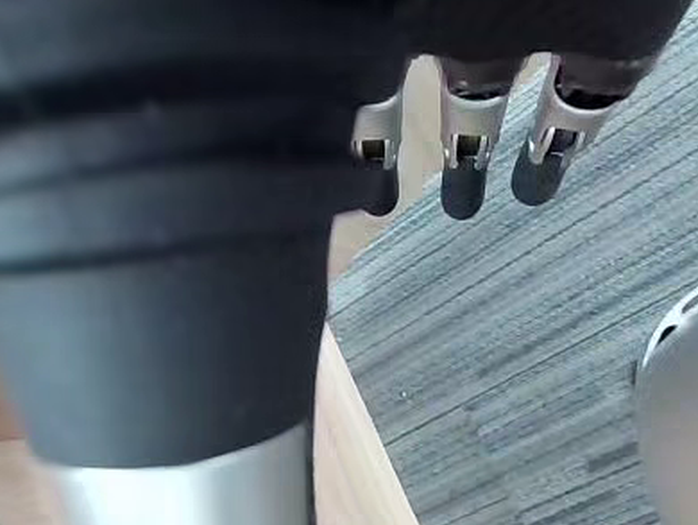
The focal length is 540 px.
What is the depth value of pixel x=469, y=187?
about 7 in
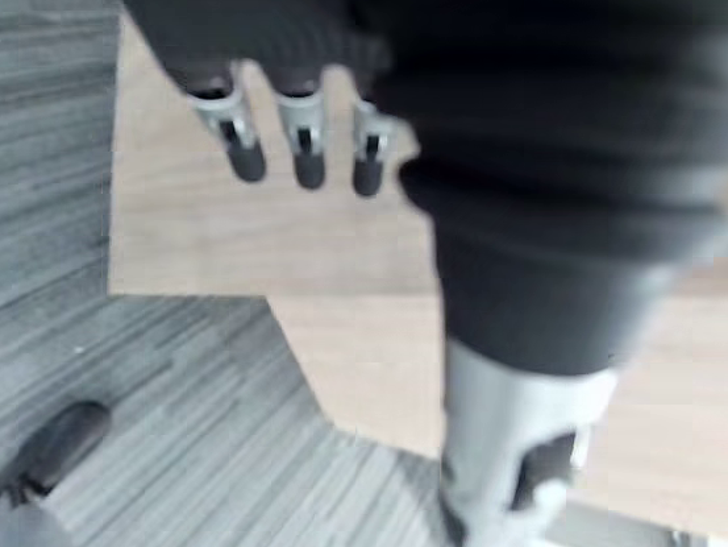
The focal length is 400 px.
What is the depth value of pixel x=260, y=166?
about 6 in
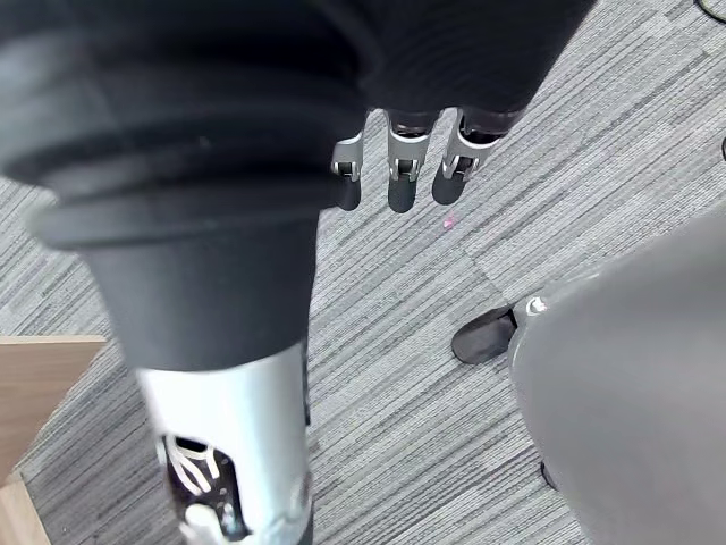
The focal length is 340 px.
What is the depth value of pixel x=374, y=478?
about 24 in
